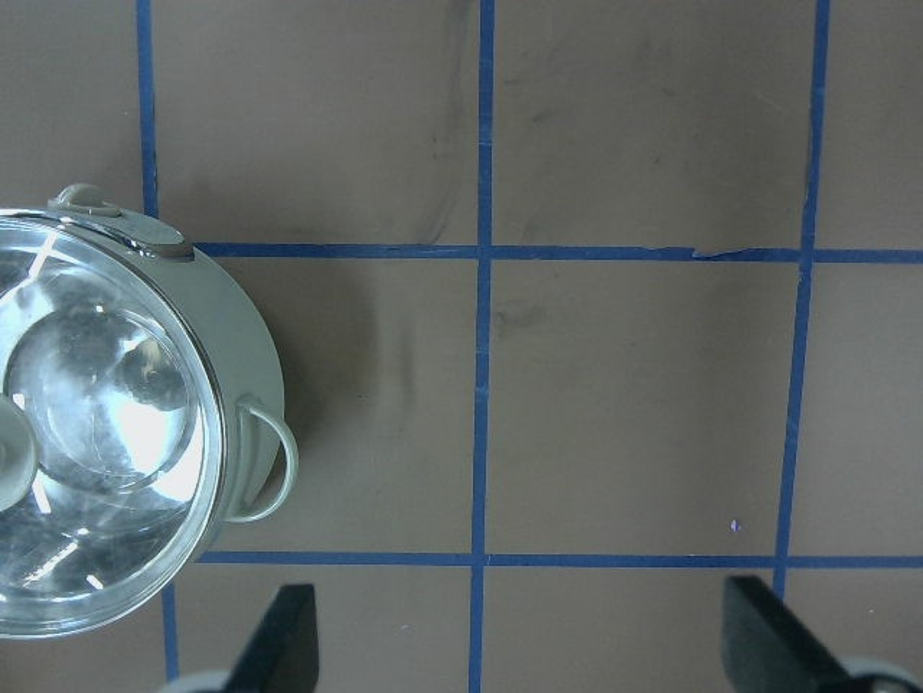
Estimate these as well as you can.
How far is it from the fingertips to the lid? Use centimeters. about 39.3 centimetres
